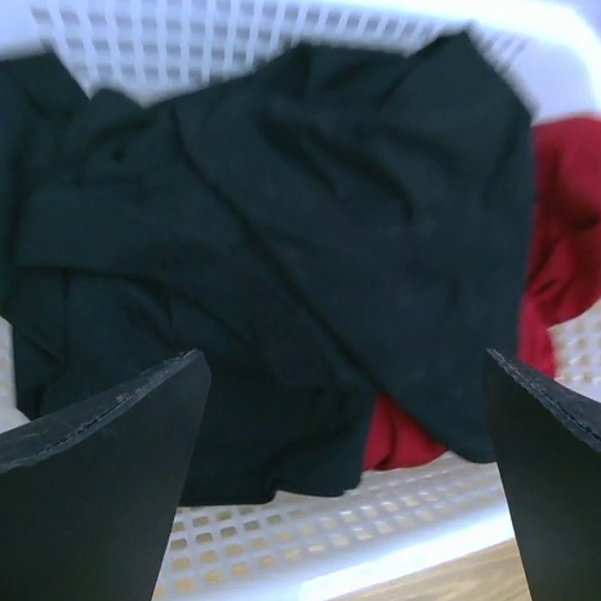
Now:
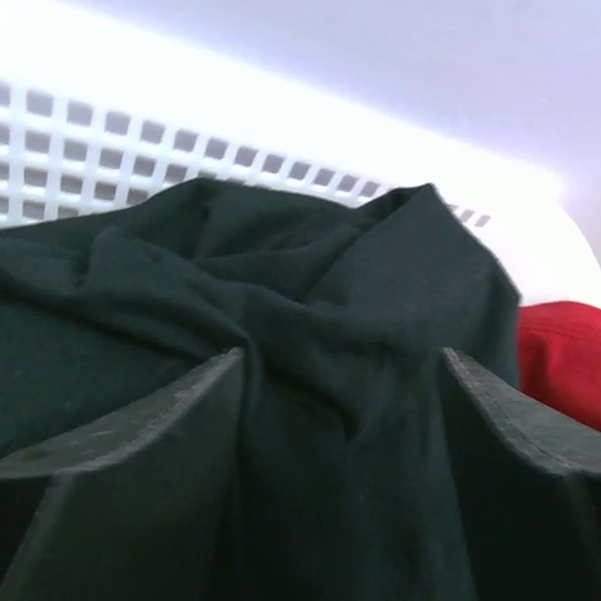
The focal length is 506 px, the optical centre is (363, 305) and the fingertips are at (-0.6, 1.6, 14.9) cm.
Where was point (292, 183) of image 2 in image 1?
[367, 37]
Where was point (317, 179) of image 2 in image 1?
[386, 28]
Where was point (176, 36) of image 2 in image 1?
out of view
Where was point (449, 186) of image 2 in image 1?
[492, 16]
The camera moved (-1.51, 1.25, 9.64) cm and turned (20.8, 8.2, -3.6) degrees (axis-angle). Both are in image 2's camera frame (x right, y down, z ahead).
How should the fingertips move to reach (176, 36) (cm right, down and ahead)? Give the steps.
Same point in image 1: out of view, so can't triangulate
Estimated depth ~ 15.0 cm
Right of the camera = (x - centre x) * depth / focal length = (176 - 363) * 15.0 / 506 = -5.5 cm
Down from the camera = (y - centre y) * depth / focal length = (36 - 305) * 15.0 / 506 = -8.0 cm
Offset = (right, down, depth) - fingertips = (-5.5, -8.0, 15.0) - (-0.6, 1.6, 14.9) = (-4.9, -9.6, 0.1) cm
Between the fingers? no
